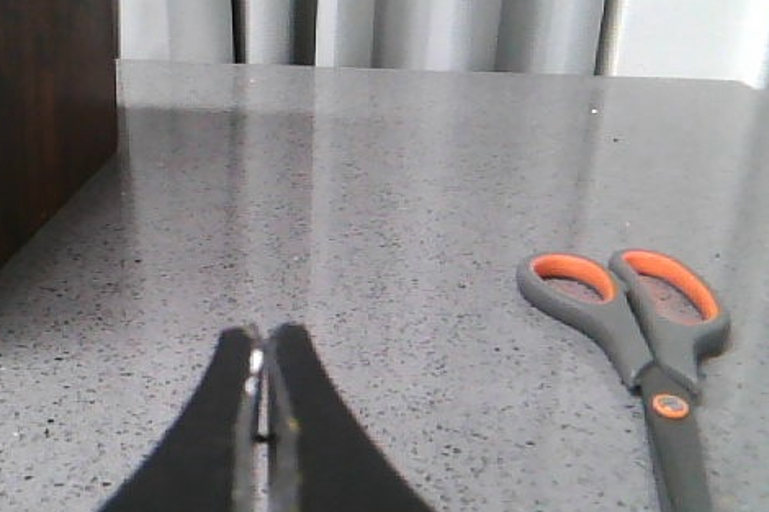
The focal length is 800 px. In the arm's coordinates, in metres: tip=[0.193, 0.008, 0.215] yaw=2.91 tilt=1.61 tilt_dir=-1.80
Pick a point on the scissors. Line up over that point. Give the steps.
Scissors: pixel (652, 354)
Where the gripper would land: below the image
Offset right in the image ≈ 0.137 m
Offset up in the image ≈ 0.158 m
Image right, in the arm's axes = (cos(yaw), sin(yaw)) = (cos(2.91), sin(2.91)) = (-0.973, 0.230)
Image up, in the arm's axes = (-sin(yaw), cos(yaw)) = (-0.230, -0.973)
Move = offset right × image right + offset up × image up = 0.137 × (-0.973, 0.230) + 0.158 × (-0.230, -0.973) = (-0.170, -0.122) m
New position = tip + move = (0.193, 0.008) + (-0.170, -0.122) = (0.023, -0.114) m
Distance to move = √((-0.170)² + (-0.122)²) = 0.209 m
Already lined up (within 0.02 m)? 0.209 ≥ 0.02, so no
